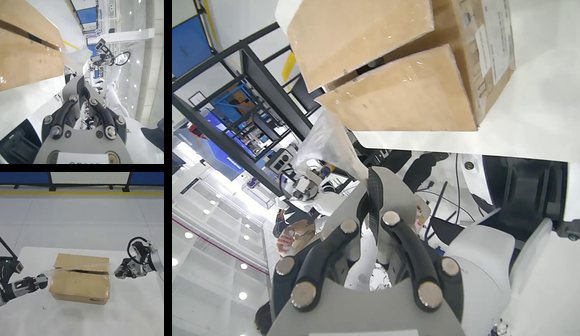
Q: How far does the box at <394, 81> lie from the point of view of this shot in cm?
A: about 22.2 cm
Q: Is it pixel <505, 245> or pixel <446, 19> that's farther from the camera?
A: pixel <505, 245>
Q: In this image, is pixel <471, 25> over 8.7 cm away from the camera?
A: yes
Q: From this vantage point, how far off is pixel <322, 253> in cm?
A: about 6.7 cm
